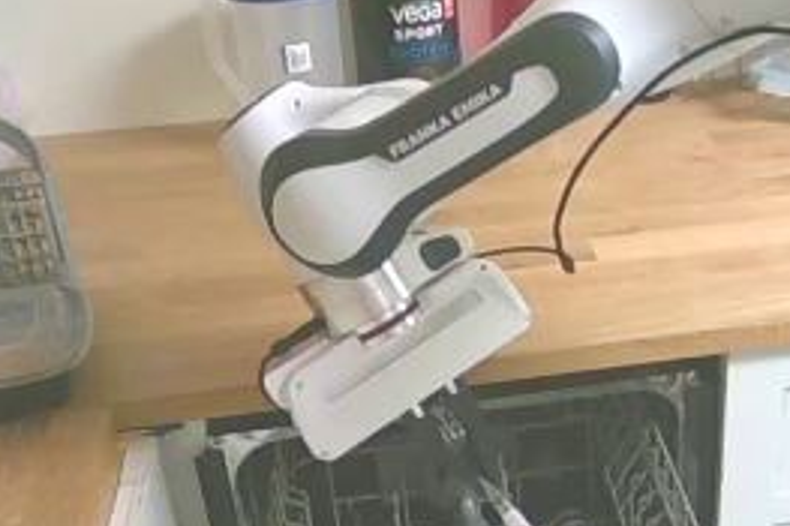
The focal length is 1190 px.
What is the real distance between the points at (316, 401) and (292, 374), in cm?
2.7
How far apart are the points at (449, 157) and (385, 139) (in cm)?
4.0
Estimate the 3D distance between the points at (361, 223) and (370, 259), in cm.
2.9
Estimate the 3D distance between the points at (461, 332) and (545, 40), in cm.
30.5
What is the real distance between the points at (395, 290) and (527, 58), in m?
0.25
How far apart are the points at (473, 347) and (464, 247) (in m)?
0.08
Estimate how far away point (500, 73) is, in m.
0.70
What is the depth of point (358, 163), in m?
0.73
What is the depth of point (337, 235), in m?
0.74
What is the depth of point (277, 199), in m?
0.75
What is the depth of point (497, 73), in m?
0.70
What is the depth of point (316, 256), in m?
0.76
